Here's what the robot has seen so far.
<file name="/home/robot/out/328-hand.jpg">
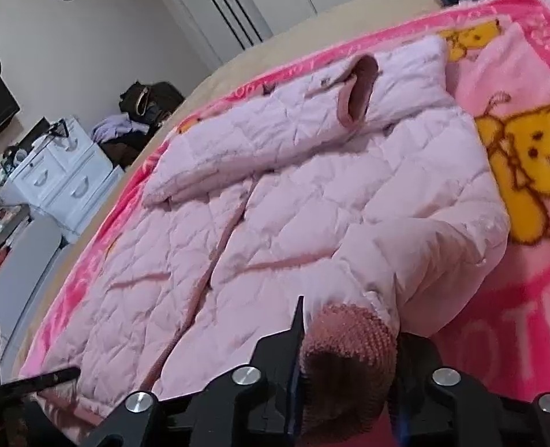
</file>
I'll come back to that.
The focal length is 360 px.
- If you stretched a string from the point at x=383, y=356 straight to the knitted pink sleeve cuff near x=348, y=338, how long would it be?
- 1.0 centimetres.
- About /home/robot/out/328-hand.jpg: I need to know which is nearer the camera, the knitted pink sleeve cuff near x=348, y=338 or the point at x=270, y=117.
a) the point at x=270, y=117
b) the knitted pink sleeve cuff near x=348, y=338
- b
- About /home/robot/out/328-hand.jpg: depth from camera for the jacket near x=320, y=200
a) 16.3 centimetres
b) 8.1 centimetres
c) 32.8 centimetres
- c
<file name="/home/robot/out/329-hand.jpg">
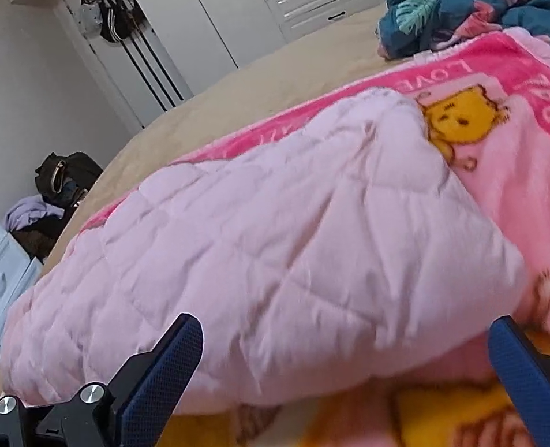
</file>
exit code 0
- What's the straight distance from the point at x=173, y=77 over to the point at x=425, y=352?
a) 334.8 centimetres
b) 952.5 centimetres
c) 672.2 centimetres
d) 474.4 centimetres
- a
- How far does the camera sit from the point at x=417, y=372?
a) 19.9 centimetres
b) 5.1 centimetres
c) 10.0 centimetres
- a
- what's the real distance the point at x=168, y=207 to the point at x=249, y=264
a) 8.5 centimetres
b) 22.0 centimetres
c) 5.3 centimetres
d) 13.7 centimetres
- d
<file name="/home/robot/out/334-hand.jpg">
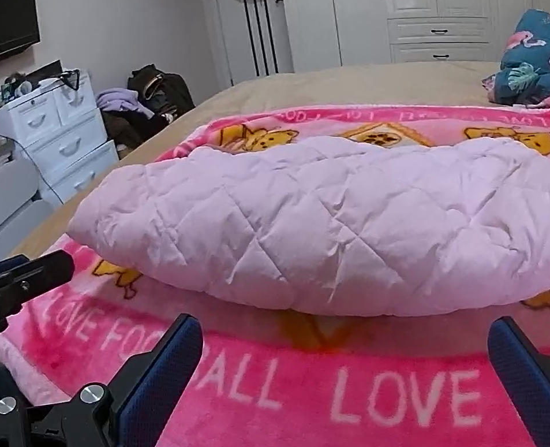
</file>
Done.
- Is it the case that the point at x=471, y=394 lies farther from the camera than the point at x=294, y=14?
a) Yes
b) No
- b
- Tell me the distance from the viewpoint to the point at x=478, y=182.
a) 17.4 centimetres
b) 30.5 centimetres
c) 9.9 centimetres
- b
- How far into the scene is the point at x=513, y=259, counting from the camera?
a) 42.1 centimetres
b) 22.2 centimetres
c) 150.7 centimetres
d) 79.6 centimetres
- b
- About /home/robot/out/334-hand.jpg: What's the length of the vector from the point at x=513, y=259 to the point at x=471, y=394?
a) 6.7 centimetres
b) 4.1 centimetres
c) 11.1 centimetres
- c
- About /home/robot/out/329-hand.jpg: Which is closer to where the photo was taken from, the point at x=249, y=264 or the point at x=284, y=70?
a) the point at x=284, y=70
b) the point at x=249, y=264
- b
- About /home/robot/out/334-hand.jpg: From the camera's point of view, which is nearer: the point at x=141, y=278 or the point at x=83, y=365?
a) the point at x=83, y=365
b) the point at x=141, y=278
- a
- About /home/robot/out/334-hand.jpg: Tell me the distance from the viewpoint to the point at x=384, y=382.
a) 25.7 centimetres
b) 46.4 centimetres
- a
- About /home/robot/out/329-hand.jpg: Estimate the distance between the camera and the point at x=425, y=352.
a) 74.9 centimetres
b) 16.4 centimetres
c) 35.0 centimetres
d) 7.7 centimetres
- b
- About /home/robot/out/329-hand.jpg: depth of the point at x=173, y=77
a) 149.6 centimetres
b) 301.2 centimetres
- b
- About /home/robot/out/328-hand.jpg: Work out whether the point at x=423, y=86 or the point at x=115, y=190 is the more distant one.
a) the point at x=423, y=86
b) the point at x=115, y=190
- b
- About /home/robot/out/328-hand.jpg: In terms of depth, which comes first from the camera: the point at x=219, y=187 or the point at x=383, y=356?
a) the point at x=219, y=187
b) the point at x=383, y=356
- b
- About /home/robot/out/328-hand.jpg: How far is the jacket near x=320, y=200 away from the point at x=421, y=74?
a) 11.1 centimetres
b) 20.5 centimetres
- b
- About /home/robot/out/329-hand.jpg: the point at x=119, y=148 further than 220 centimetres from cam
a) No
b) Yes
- b
